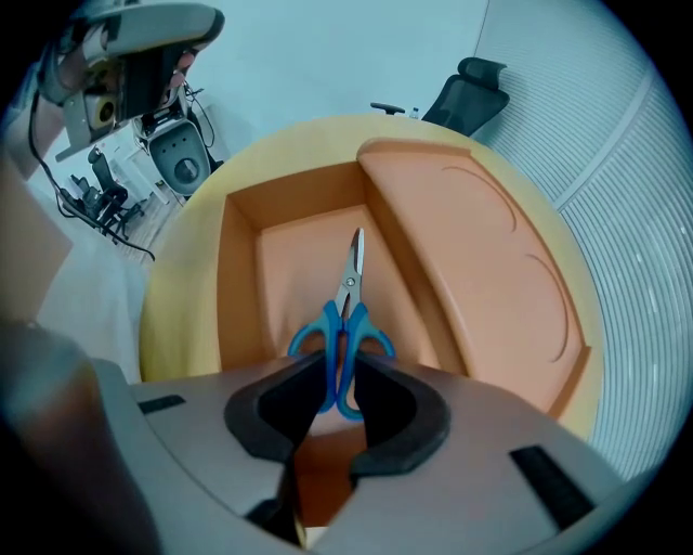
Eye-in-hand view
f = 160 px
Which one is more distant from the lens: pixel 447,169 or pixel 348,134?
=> Looks like pixel 348,134.
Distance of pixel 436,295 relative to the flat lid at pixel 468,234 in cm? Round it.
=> 6 cm
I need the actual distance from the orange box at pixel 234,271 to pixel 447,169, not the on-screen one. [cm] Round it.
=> About 23 cm apart.
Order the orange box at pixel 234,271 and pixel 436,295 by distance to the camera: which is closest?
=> Pixel 436,295 is the nearer one.
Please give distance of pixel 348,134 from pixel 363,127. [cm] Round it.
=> ~7 cm
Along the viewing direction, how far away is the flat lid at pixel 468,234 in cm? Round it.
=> Looks like 10 cm.
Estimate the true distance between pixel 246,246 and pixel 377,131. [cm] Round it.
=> Around 39 cm.
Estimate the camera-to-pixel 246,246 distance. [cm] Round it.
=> Looks like 15 cm.
